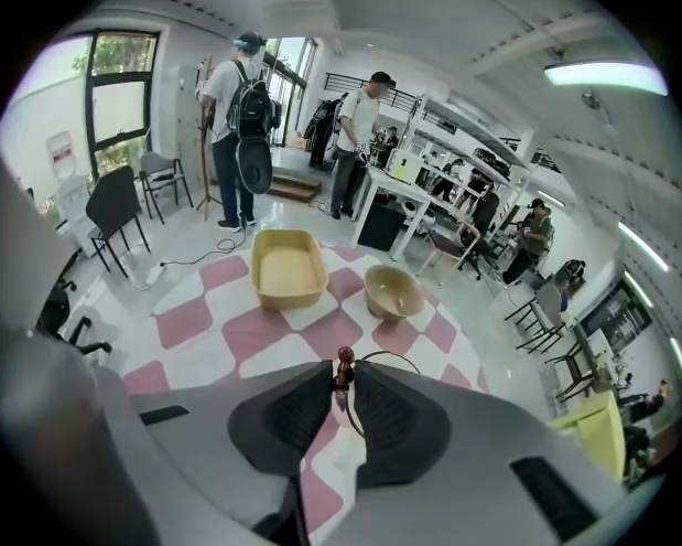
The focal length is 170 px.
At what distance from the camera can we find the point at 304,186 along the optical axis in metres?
2.46

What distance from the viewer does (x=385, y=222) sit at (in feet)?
5.36

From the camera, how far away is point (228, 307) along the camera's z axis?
0.23 m

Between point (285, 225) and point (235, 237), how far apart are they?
59.1 cm

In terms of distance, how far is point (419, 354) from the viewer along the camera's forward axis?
0.26 meters

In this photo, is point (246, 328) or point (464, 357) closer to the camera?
point (246, 328)

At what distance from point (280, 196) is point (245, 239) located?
121.3 cm

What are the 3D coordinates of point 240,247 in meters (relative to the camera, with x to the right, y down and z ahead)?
(-0.888, -0.225, 1.339)

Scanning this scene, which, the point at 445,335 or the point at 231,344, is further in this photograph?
the point at 445,335

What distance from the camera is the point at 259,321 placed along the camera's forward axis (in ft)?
0.74

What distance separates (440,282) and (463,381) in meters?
1.77

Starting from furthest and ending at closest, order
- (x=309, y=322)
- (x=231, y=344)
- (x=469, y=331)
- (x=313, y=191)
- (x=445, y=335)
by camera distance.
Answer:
(x=313, y=191), (x=469, y=331), (x=445, y=335), (x=309, y=322), (x=231, y=344)

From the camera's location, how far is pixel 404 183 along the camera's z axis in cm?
135.0

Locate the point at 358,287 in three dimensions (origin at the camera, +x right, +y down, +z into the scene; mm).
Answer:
(35, 28, 325)

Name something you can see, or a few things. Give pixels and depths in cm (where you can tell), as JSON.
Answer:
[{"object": "spoon", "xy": [343, 356]}, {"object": "cup", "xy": [392, 295], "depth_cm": 33.0}]

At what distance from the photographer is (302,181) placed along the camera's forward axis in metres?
2.45

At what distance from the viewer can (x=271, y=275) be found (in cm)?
29.3

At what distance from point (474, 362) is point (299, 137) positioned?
6640 mm
